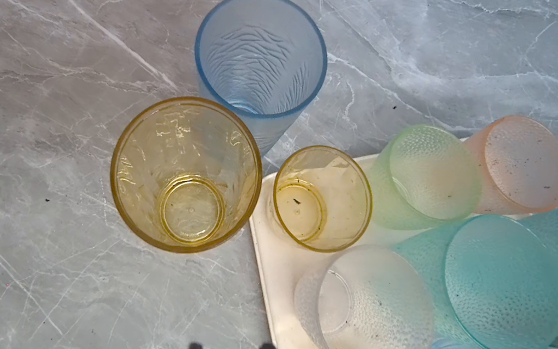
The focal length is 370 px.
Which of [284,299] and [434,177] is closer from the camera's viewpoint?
[434,177]

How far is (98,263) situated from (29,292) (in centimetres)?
5.8

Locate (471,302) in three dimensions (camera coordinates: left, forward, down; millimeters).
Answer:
(-113, 239, 71)

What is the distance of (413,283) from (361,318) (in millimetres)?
40

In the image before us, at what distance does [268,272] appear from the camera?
329 millimetres

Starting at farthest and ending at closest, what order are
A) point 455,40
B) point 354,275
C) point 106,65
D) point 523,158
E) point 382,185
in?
point 455,40 > point 106,65 > point 523,158 > point 382,185 > point 354,275

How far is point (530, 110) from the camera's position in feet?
1.432

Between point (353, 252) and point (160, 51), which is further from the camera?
point (160, 51)

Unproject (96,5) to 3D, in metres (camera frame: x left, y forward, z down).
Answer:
(0.192, 0.357, -0.166)

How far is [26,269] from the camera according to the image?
289 millimetres

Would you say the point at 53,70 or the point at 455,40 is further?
the point at 455,40

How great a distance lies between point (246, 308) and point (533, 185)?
0.810 feet

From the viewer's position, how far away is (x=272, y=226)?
32.9cm

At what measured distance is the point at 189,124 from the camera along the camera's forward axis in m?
0.228

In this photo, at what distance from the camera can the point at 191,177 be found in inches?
12.88

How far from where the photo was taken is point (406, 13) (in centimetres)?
43.5

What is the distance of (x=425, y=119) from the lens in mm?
406

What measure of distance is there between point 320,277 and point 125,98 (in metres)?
0.241

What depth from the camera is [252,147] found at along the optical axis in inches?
8.25

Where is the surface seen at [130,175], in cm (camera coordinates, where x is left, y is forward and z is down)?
(8.9, 20.7, 0.0)

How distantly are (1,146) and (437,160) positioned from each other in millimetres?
374

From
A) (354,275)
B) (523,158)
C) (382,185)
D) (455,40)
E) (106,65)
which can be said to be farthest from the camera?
(455,40)

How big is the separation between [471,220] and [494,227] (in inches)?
0.62
